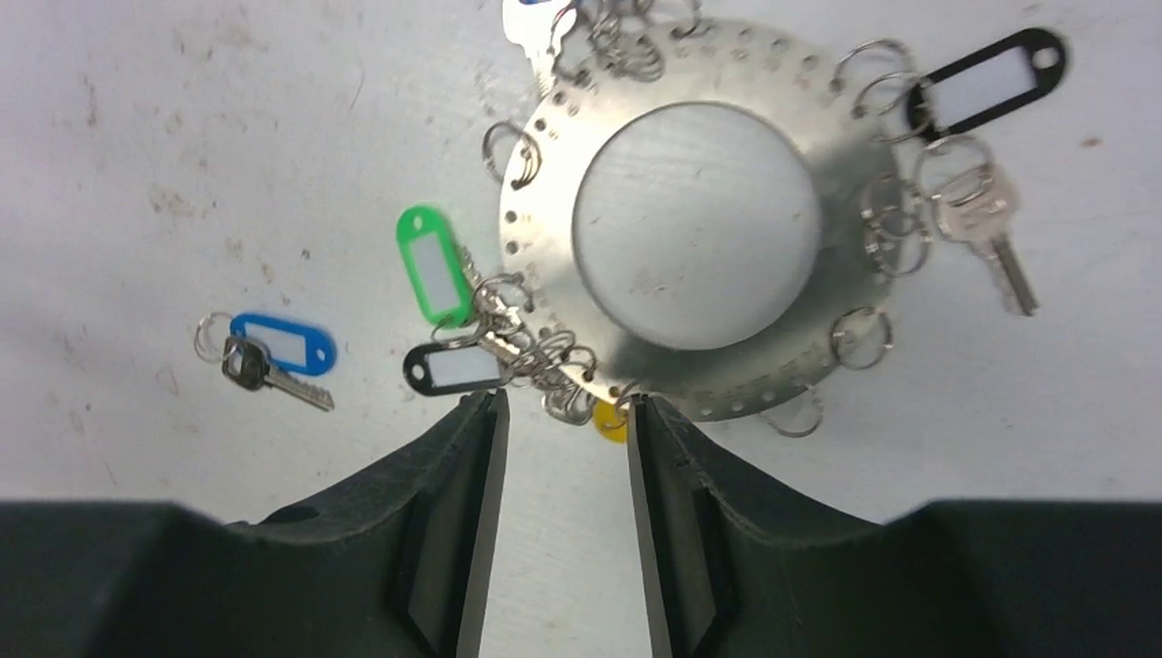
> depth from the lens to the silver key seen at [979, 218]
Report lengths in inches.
Estimated at 7.7 inches.
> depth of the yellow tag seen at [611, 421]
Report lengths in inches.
Estimated at 9.1 inches.
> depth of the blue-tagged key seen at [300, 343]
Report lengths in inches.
Estimated at 9.8 inches.
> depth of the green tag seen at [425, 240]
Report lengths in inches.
Estimated at 9.1 inches.
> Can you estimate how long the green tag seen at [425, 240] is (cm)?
It's about 4.8 centimetres long.
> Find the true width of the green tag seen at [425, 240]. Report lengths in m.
Close to 0.022 metres.
